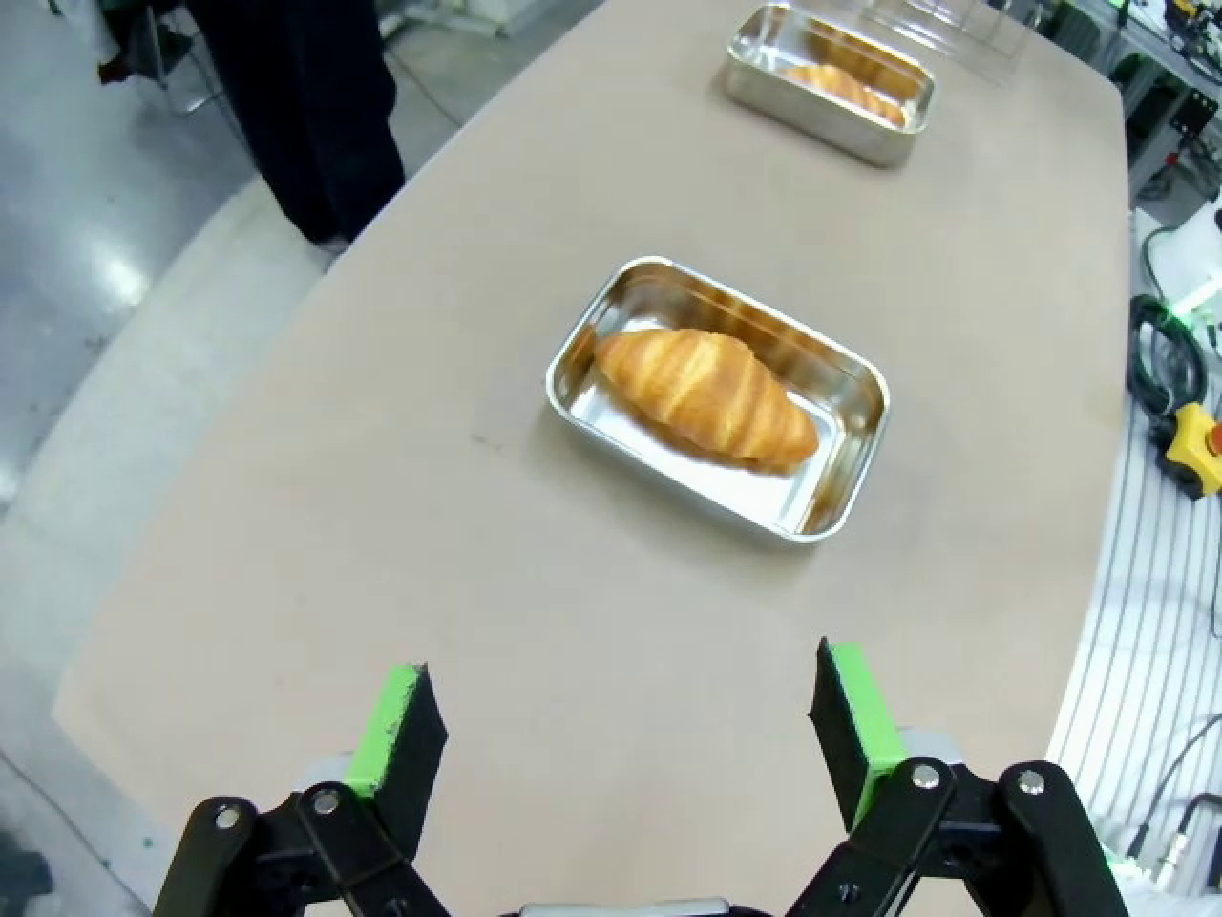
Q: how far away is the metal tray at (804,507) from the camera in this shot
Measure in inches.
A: 16.5 inches
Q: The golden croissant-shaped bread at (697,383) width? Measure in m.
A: 0.070 metres
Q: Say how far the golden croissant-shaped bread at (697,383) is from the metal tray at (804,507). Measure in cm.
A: 10.2 centimetres
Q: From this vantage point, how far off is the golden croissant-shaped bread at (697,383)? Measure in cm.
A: 40.3 centimetres
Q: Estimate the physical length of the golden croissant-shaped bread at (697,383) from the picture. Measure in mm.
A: 141 millimetres
